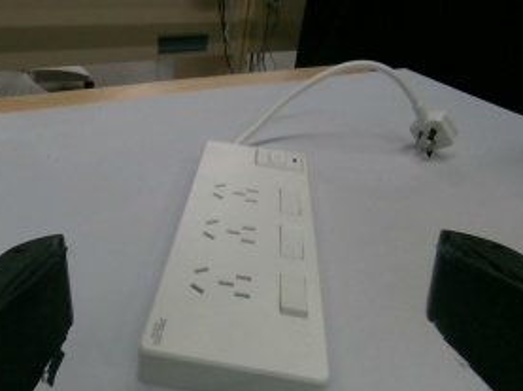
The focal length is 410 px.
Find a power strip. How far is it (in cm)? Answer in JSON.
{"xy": [235, 331], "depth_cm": 19.3}
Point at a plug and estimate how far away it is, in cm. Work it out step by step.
Pixel: (435, 131)
Edge pixels: (418, 116), (447, 145)
Apparent span = sqrt((447 - 418)**2 + (145 - 116)**2) = 41 px
True span ~ 4.1 cm
Distance = focal length * true span / apparent span = 410 * 4.1 / 41 = 41.0 cm
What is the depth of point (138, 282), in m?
0.245
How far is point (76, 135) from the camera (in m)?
0.386
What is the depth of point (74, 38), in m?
1.375
